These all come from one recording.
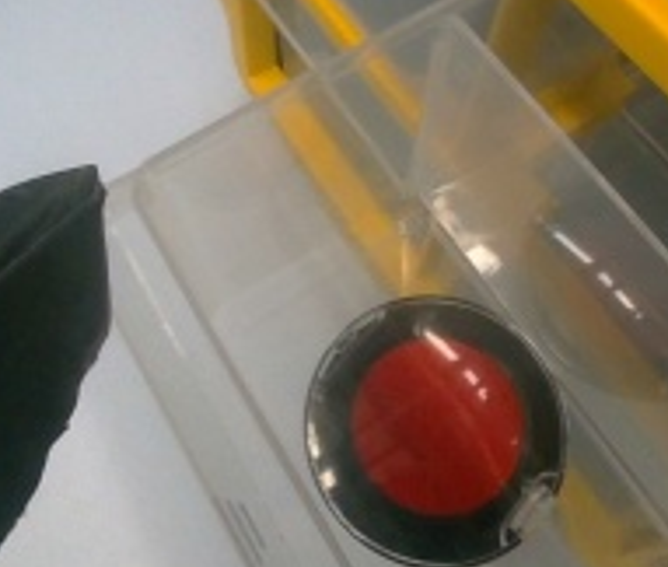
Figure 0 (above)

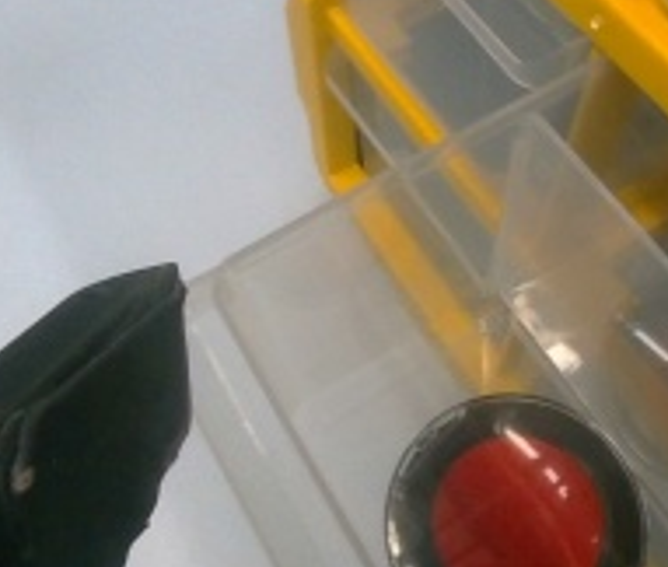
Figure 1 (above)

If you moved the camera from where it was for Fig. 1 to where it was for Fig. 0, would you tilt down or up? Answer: Down
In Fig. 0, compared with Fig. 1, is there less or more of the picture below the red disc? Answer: More
